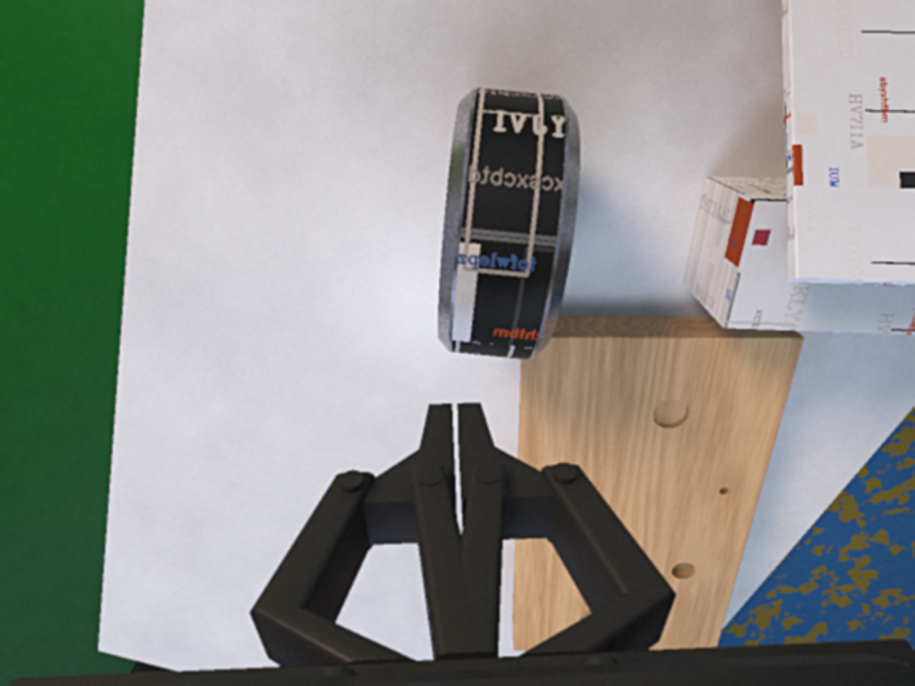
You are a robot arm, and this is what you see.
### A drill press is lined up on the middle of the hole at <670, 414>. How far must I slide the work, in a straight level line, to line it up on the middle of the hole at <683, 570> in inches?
4

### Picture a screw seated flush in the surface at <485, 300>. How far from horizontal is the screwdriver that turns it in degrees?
77

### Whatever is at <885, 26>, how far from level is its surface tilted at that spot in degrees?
33

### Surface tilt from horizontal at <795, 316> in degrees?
0

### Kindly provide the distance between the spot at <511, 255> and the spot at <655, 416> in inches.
5

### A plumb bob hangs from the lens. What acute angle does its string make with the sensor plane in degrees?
64

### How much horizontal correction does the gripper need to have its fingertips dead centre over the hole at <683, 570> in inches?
7

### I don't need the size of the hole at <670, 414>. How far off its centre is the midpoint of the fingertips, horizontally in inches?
4

